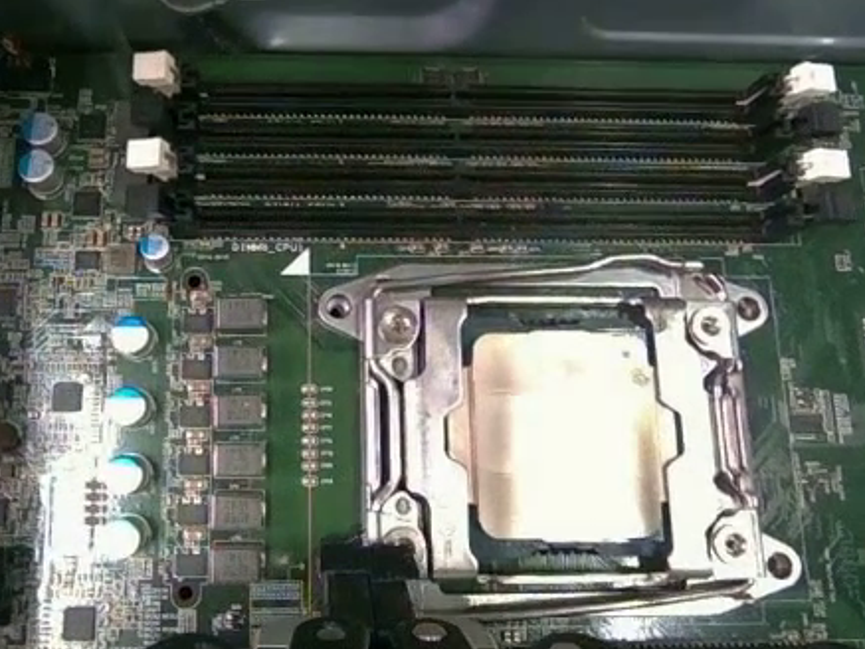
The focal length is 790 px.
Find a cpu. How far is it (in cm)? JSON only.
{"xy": [569, 436], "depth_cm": 16.6}
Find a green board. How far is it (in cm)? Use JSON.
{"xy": [44, 386], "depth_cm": 17.2}
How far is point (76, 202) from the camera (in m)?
0.18
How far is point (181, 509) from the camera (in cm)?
16.6
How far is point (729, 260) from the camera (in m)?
0.18
